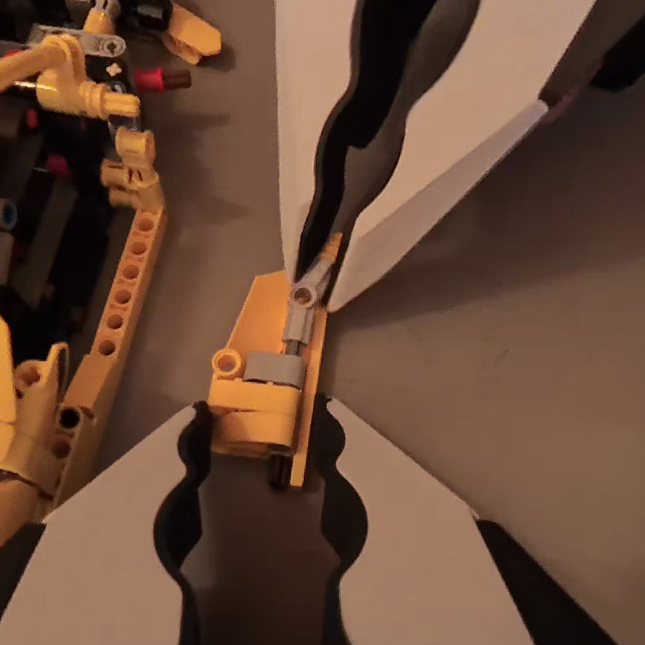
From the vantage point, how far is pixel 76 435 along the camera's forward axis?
13.3 cm

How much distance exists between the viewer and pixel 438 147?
0.138 metres

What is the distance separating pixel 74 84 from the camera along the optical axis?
149 mm

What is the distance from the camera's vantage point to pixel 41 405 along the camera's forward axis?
114mm

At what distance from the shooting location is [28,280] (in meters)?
0.158

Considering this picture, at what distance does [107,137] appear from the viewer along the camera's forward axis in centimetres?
17.5

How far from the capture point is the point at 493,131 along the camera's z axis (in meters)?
0.134

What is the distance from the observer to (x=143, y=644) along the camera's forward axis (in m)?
0.064

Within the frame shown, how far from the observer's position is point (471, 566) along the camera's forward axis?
8.2cm
